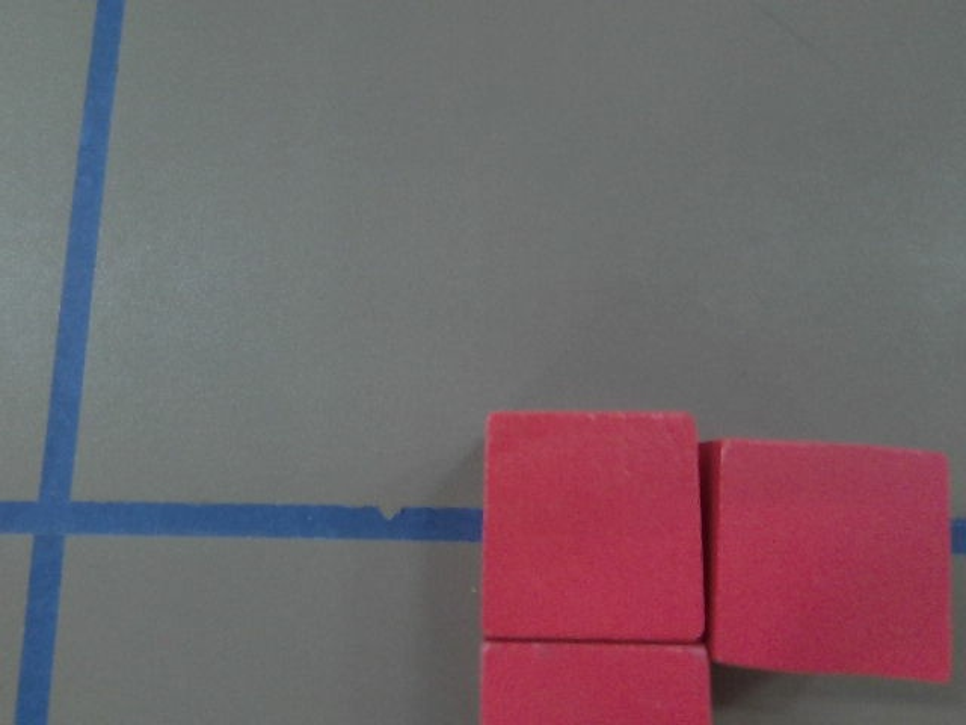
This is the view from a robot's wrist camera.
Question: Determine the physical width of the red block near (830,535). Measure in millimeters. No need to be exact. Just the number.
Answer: 52

